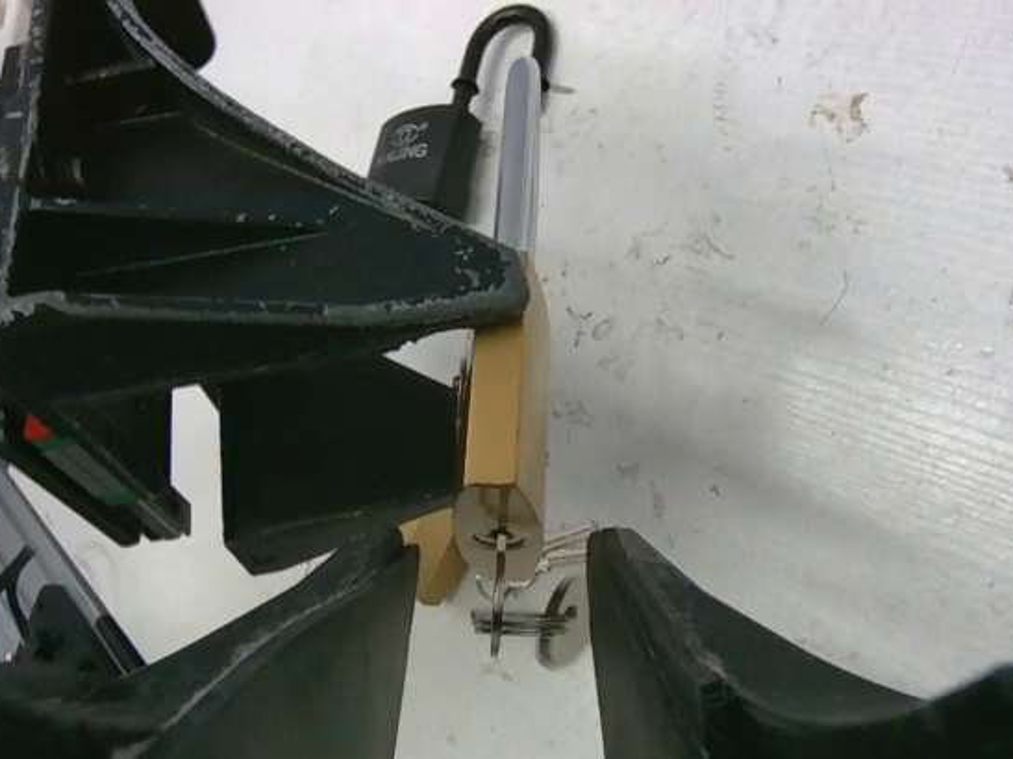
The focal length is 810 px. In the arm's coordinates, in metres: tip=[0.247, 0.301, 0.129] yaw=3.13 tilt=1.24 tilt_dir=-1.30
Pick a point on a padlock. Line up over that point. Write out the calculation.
Padlock: at (504, 417)
Going straight down, the gripper lands at: (498, 541)
Gap right in the image ≈ 0.014 m
Gap up in the image ≈ 0.018 m
Image right, in the arm's axes = (cos(yaw), sin(yaw)) = (cos(3.13), sin(3.13)) = (-1.000, 0.012)
Image up, in the arm's axes = (-sin(yaw), cos(yaw)) = (-0.012, -1.000)
Move = gap right · image right + gap up · image up = 0.014 · (-1.000, 0.012) + 0.018 · (-0.012, -1.000) = (-0.014, -0.018) m
Target = tip + move = (0.247, 0.301) + (-0.014, -0.018) = (0.233, 0.283) m
Distance to move = √((-0.014)² + (-0.018)²) = 0.023 m
Lined up to begin with (within 0.02 m)? 0.023 ≥ 0.02, so no
